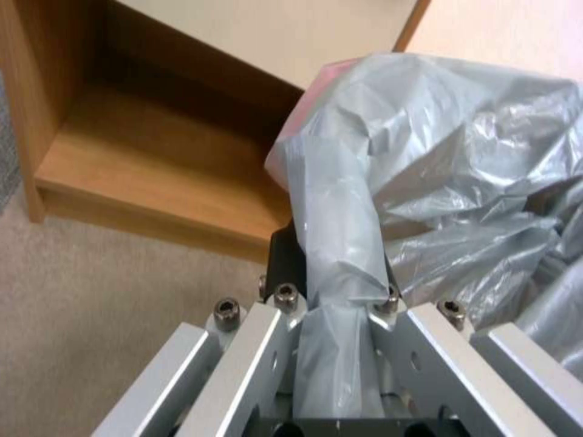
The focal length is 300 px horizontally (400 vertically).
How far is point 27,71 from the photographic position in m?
0.320

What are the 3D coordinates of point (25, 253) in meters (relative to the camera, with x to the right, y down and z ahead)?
(-0.353, 0.035, 0.390)

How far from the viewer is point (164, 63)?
610 millimetres

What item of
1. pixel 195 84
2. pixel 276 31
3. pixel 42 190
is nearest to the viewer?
pixel 276 31

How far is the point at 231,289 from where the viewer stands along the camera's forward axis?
500 millimetres

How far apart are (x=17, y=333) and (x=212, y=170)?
30.5 cm

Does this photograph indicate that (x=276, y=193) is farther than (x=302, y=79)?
Yes

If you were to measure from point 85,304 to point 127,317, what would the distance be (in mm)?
53

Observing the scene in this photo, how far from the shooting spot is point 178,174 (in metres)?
0.488

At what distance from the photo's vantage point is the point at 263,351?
0.249 ft

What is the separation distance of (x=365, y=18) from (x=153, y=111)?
0.399m

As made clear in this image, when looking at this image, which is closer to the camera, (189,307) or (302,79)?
(302,79)

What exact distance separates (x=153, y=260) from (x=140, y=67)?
0.311 m

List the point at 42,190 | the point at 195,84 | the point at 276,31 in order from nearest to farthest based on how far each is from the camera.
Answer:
the point at 276,31
the point at 42,190
the point at 195,84

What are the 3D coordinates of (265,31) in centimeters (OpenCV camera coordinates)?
(-2.7, -14.5, 30.5)

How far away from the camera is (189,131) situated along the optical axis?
1.804 ft

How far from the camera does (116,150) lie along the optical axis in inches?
17.88

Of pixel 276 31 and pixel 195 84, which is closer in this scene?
pixel 276 31

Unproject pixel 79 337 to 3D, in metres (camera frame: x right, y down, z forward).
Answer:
(-0.267, 0.113, 0.370)

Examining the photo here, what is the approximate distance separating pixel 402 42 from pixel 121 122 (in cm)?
43.5

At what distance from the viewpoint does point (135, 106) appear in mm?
521

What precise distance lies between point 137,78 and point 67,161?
0.689 ft

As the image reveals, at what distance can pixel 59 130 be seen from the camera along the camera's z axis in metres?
0.424
